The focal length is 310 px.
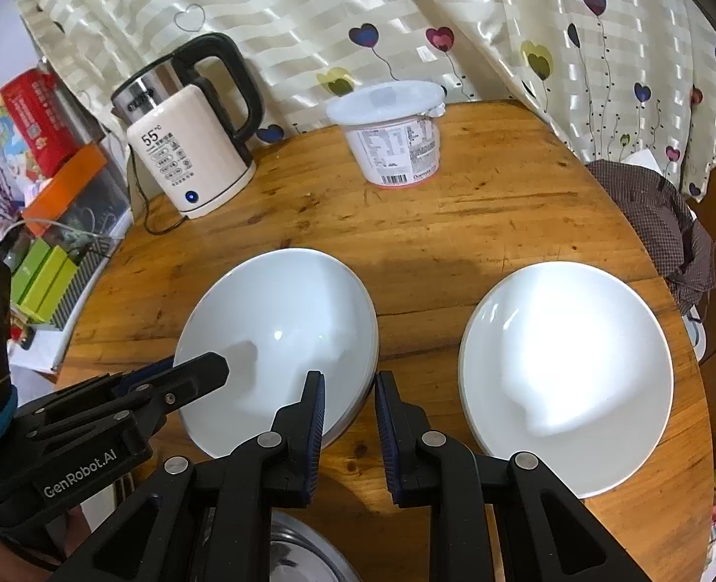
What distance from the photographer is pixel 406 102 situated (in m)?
0.23

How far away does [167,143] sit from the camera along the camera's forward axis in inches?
11.99

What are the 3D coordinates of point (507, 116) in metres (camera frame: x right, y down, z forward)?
(0.221, -0.256, 0.357)

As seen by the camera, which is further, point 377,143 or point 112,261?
point 112,261

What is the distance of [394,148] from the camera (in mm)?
260

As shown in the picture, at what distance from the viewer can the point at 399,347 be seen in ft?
0.65

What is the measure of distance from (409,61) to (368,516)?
1.916ft

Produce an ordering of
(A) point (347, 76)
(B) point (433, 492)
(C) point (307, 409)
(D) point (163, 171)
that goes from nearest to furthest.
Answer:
1. (B) point (433, 492)
2. (C) point (307, 409)
3. (D) point (163, 171)
4. (A) point (347, 76)

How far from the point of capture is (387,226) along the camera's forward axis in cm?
27.2

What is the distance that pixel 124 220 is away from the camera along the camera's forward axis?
565mm

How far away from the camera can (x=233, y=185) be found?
394mm

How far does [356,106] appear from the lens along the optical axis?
10.18 inches

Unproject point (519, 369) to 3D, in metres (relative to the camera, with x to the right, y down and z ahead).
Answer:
(0.081, 0.038, 0.134)

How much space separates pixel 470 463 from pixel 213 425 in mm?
127

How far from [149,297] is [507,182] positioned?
17.05 inches

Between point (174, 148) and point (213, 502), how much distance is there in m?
0.40

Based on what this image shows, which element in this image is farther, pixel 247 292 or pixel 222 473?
pixel 247 292

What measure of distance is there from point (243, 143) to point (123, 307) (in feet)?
0.95

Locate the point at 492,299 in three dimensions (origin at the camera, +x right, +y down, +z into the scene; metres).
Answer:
(0.062, 0.003, 0.131)

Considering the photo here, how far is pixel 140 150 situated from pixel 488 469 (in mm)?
472

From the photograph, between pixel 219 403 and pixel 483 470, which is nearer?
pixel 483 470

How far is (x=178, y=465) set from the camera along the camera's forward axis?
6.0cm

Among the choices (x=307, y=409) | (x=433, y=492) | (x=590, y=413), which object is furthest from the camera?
(x=590, y=413)
